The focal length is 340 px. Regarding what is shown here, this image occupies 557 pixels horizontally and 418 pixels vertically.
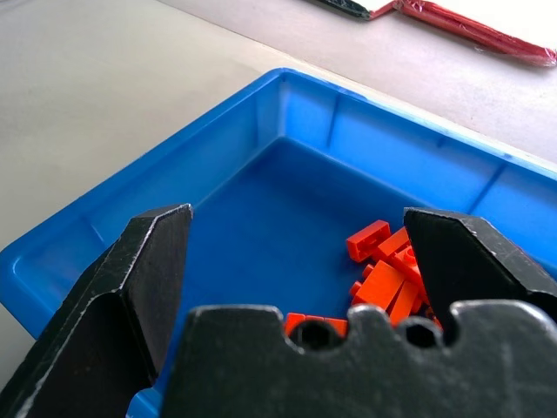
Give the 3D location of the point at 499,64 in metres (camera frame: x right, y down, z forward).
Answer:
(0.264, -0.170, 0.398)

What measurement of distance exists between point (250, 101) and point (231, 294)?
5.23 inches

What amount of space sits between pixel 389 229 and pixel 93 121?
27.0 cm

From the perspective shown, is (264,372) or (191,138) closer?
(264,372)

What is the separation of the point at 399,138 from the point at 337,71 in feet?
0.556

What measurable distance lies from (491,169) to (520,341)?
194 mm

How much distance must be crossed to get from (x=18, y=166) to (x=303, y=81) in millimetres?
232

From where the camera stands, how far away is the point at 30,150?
0.281 m

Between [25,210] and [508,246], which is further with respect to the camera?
[25,210]

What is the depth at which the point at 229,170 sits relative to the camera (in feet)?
0.845

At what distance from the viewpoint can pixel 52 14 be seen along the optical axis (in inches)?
17.76

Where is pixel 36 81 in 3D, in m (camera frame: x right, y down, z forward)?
(-0.245, -0.131, 0.350)

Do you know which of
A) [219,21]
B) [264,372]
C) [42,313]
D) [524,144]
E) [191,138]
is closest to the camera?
[264,372]

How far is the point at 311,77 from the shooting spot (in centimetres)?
25.2

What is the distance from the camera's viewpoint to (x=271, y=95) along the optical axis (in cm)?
26.1

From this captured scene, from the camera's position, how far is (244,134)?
253mm

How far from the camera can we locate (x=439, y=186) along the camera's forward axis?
9.30 inches

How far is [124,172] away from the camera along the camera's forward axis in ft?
0.620

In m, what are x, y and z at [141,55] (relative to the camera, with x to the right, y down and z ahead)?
(-0.150, -0.173, 0.385)

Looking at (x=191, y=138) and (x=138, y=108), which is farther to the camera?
(x=138, y=108)

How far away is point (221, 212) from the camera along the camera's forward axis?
239mm

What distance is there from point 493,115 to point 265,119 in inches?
9.20

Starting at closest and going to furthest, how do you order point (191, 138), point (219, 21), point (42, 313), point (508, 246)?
point (508, 246) → point (42, 313) → point (191, 138) → point (219, 21)
